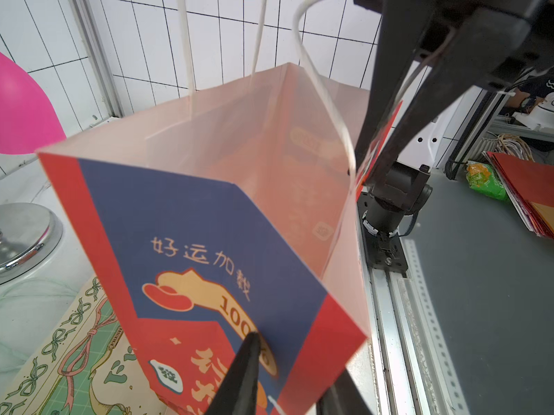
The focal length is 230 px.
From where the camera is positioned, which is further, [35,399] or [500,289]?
[500,289]

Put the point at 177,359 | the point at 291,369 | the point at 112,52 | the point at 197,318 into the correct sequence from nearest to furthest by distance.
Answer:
the point at 291,369 < the point at 197,318 < the point at 177,359 < the point at 112,52

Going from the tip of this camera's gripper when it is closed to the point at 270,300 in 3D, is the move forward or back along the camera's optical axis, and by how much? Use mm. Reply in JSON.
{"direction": "back", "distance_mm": 21}

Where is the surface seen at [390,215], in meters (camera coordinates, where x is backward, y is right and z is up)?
(-0.420, 0.204, -0.014)

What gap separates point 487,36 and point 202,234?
12.8 centimetres

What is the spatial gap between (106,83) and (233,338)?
0.805 metres

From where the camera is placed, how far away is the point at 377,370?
291 mm

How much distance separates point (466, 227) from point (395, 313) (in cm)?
29.4

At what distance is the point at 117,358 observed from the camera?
265 millimetres

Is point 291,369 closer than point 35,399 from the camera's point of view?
Yes

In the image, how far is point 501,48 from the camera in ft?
0.294

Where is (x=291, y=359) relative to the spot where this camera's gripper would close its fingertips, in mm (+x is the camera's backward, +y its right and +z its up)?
(21, 4, 5)

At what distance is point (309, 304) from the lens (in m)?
0.063

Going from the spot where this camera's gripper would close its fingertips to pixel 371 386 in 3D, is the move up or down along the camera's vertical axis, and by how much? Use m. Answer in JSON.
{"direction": "down", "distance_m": 0.149}

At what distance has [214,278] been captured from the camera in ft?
0.302

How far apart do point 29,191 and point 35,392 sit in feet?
1.154

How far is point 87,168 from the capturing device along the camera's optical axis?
3.01 inches

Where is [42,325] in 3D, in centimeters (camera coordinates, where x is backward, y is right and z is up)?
(-28.2, -28.3, -13.3)

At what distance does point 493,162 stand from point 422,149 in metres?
0.443

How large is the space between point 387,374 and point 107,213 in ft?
1.143

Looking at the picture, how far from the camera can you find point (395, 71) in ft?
0.353

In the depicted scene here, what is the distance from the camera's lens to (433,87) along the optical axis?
104 mm

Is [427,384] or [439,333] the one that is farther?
[439,333]

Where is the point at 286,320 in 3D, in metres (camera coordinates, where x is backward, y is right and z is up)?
(-0.071, 0.003, -0.032)

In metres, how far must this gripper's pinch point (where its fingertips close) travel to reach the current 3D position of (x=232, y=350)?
0.029

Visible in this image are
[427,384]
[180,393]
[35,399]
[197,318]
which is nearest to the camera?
[197,318]

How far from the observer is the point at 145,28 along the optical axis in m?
0.576
